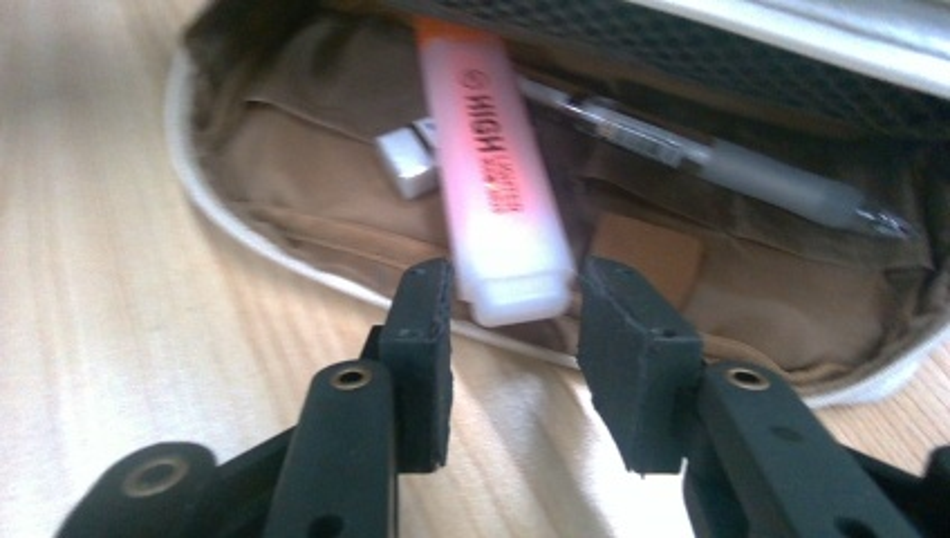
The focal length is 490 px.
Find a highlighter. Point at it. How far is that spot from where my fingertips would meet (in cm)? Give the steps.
Where the fingertips would meet: pixel (512, 297), depth ≈ 11.2 cm
Highlighter: pixel (511, 258), depth ≈ 9.7 cm
Forward = object depth − fingertip depth = 9.7 − 11.2 = -1.5 cm
Right of the fingertips ≈ -0.1 cm
Down from the fingertips ≈ -0.8 cm
Straight-line distance = √(forward² + right² + down²) = √((-1.5)² + (-0.1)² + (-0.8)²) = 1.7 cm
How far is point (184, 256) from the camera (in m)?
0.144
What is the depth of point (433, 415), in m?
0.073
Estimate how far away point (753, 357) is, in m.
0.126
